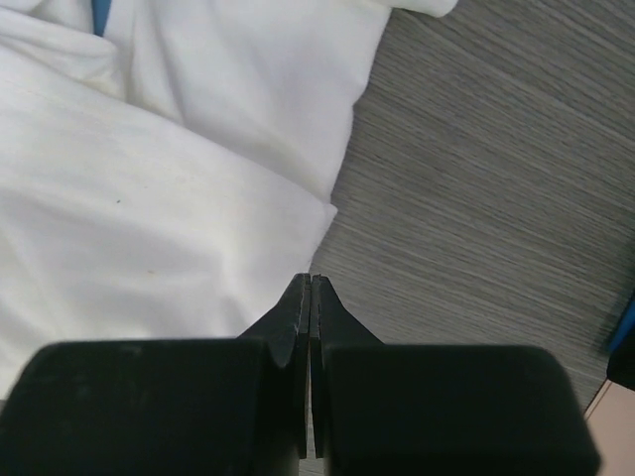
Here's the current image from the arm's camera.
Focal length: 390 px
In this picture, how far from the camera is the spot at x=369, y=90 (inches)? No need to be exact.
Estimated at 7 inches.
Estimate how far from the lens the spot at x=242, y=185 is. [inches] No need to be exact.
Estimated at 7 inches.
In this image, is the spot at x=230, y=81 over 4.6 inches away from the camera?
Yep.
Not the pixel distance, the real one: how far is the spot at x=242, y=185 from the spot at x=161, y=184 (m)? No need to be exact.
Approximately 0.03 metres.
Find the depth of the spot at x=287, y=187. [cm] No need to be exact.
Depth: 17 centimetres.
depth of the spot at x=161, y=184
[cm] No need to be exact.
Approximately 17 centimetres.
